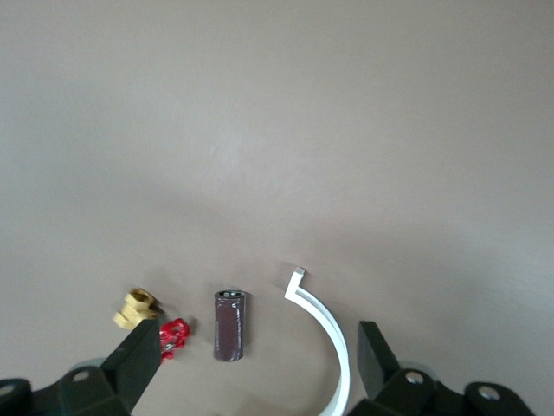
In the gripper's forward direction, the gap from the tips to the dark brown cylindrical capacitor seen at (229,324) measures 139 mm.
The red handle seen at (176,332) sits 315 mm from the camera.
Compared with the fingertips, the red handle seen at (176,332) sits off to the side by 87 mm left.
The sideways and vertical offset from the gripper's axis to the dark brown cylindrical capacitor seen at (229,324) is 36 mm left and 53 mm down.
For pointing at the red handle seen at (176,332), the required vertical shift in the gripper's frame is down.
